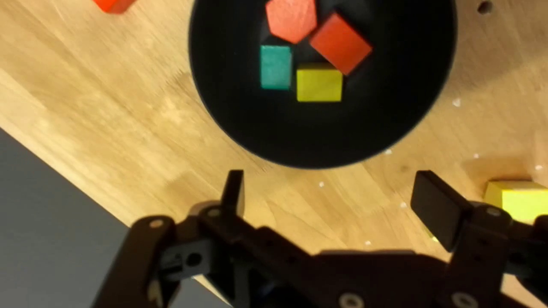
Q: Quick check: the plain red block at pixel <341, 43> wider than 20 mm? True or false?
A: True
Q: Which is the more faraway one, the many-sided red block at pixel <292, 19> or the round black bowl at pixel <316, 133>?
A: The round black bowl
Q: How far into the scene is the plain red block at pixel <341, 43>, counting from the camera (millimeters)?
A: 221 mm
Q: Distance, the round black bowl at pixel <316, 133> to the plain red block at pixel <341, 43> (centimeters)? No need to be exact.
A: 8 cm
